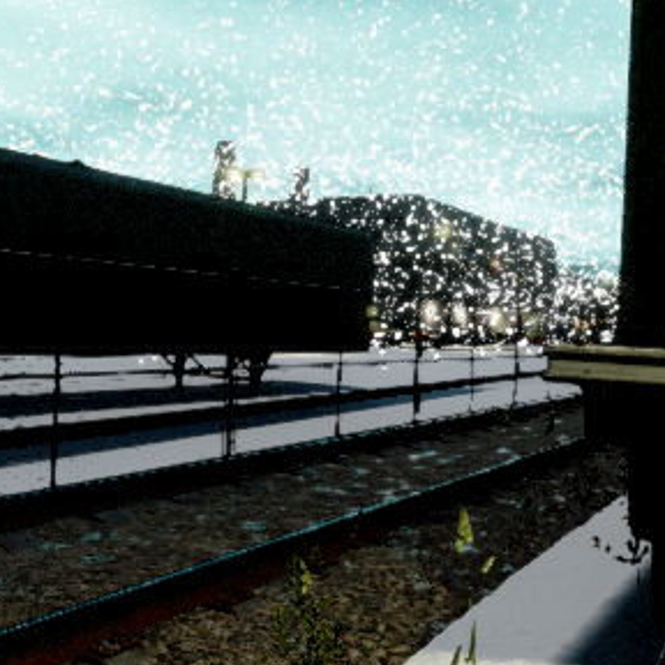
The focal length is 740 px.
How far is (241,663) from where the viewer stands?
342 centimetres

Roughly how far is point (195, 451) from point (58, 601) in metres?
5.41

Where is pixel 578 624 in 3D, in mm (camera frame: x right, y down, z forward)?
(1258, 1474, 3586)

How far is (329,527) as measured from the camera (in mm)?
4798

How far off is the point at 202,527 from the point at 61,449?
6.58 meters

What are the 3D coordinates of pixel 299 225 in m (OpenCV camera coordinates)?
(-0.55, -2.23, 15.56)

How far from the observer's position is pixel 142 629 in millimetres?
3639

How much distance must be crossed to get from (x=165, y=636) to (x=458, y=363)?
1137 inches

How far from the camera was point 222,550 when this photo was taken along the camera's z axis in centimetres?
501

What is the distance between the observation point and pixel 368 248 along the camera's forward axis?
17.4m

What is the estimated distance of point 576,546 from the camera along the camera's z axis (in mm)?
5175

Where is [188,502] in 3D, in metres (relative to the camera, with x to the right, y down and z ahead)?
(-1.10, 1.37, 6.25)

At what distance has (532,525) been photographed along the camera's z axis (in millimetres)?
5769

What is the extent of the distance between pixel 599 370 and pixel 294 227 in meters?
13.1

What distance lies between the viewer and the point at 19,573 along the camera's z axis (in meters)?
4.60

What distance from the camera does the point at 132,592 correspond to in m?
3.65
